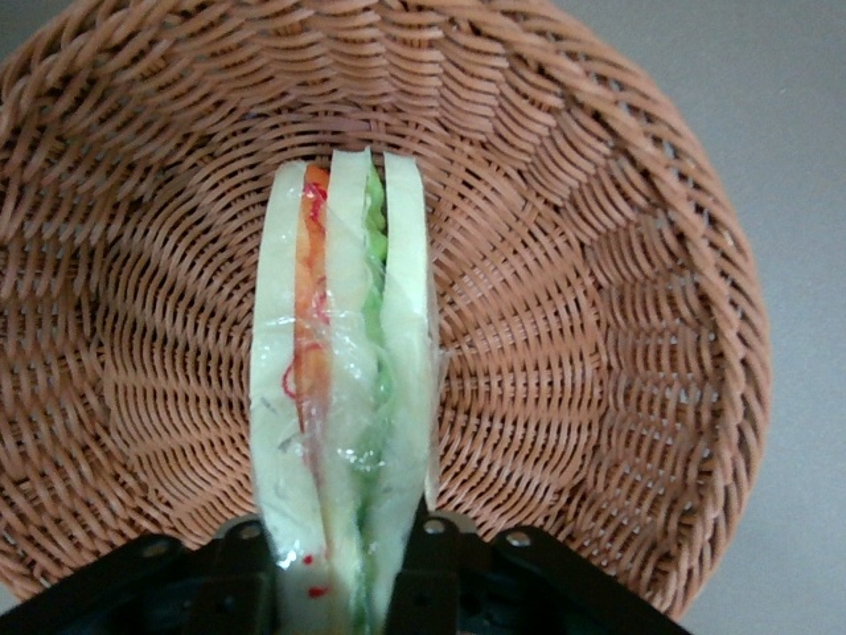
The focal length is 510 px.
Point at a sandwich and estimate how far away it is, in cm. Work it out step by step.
Pixel: (348, 384)
Opposite edges: (250, 391), (438, 391)
Size in pixels = 438 - 250 = 188 px
True size ≈ 4.7 cm
Depth = focal length * true size / size in pixels = 510 * 4.7 / 188 = 12.8 cm
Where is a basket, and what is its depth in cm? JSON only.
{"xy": [621, 332], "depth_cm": 19.7}
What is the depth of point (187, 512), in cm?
23.5
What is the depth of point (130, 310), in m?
0.213
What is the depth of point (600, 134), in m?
0.152
